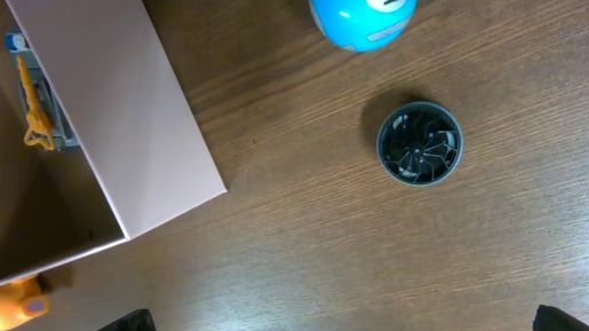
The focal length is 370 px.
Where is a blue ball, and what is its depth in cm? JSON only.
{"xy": [363, 16], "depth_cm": 19.2}
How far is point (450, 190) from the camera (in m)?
0.259
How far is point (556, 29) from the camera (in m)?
0.214
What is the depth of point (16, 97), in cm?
34.9
